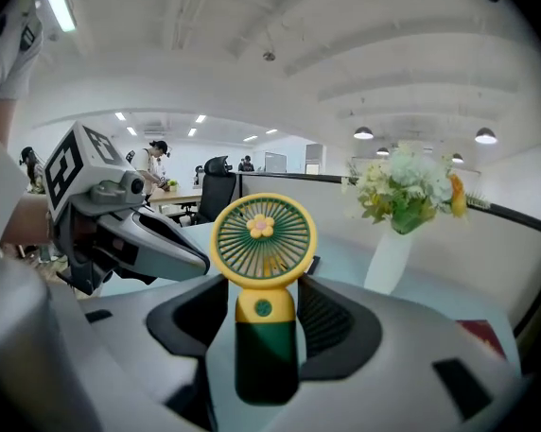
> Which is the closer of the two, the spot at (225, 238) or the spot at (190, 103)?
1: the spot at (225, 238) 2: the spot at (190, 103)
1: the spot at (225, 238)
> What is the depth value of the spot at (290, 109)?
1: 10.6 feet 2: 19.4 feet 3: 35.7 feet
1: 10.6 feet
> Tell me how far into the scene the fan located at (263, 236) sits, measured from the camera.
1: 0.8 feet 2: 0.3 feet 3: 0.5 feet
2: 0.3 feet
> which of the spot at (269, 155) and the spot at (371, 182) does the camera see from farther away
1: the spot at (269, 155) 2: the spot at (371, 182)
1: the spot at (269, 155)
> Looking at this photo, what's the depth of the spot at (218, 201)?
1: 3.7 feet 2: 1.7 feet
1: 3.7 feet
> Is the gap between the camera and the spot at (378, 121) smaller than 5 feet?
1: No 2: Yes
1: No
